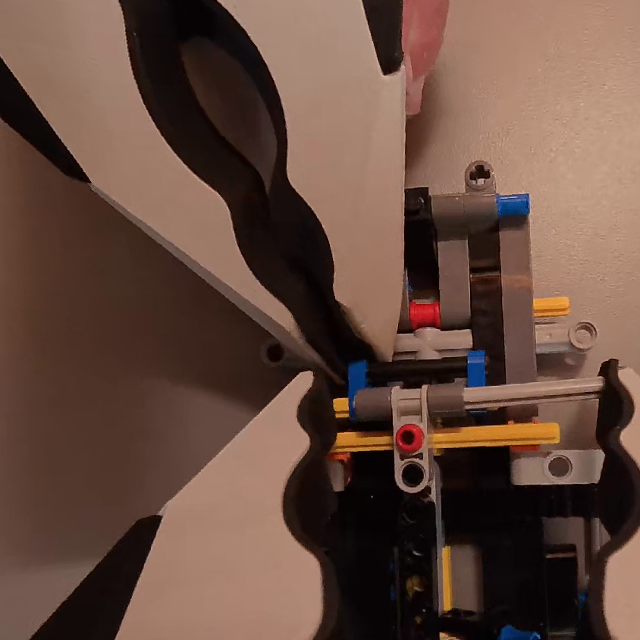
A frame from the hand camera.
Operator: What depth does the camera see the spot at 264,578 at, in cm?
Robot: about 7.8 centimeters
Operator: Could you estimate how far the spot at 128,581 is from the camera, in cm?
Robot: about 8.2 centimeters
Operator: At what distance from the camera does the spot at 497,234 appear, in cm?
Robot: about 15.4 centimeters
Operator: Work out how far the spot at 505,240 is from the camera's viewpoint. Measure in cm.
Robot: about 15.1 centimeters
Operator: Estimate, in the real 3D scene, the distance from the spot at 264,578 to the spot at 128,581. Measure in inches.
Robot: about 0.7 inches
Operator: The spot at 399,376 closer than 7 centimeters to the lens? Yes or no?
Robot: no
